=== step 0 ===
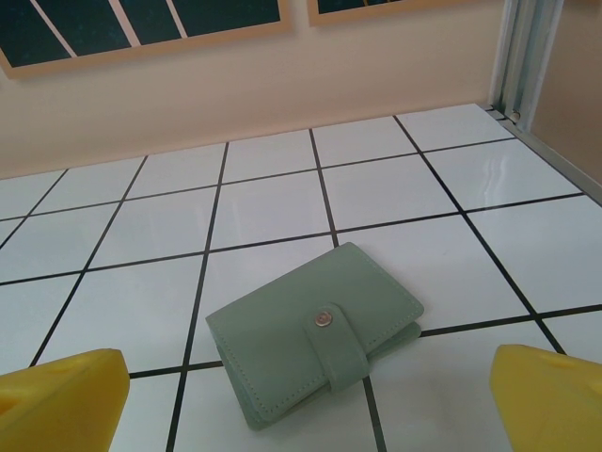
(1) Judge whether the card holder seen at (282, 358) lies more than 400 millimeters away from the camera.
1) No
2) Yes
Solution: 1) No
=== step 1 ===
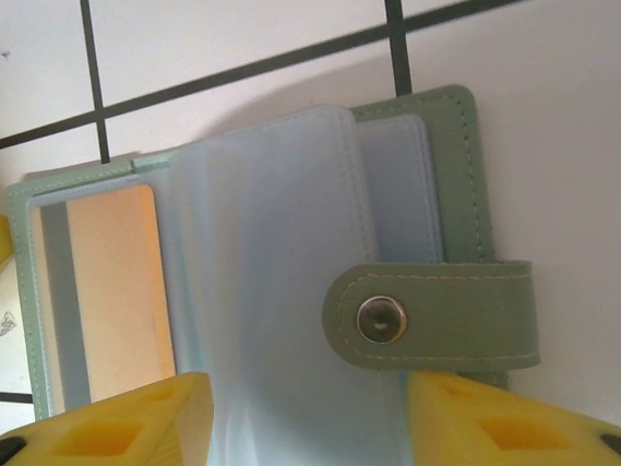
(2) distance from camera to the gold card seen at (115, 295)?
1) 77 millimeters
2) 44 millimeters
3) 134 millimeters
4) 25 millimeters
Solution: 3) 134 millimeters
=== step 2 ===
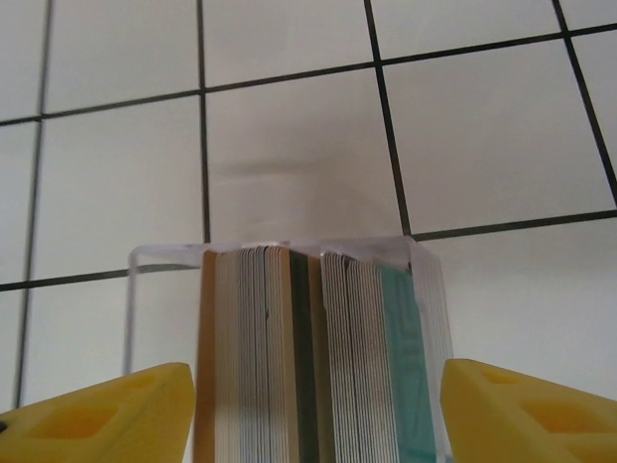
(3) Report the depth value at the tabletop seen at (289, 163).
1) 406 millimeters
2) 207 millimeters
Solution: 2) 207 millimeters
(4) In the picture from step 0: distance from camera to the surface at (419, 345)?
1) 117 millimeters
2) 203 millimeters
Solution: 2) 203 millimeters
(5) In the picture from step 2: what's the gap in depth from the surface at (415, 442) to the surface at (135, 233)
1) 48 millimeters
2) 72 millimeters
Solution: 2) 72 millimeters
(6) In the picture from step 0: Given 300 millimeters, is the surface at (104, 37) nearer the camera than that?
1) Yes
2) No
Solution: 2) No
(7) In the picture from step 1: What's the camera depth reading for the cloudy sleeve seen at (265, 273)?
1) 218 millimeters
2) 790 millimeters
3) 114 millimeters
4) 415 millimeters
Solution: 3) 114 millimeters
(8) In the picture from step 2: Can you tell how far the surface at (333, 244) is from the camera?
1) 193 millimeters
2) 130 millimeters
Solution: 1) 193 millimeters
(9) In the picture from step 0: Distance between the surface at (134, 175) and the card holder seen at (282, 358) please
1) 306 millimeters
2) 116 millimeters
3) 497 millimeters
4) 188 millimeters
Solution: 1) 306 millimeters
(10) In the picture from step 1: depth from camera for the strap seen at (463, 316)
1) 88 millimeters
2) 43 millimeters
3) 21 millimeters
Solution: 1) 88 millimeters
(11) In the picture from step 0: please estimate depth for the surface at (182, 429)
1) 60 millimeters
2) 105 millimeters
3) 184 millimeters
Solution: 3) 184 millimeters
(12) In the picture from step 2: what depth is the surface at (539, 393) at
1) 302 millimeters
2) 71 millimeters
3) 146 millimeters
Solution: 2) 71 millimeters
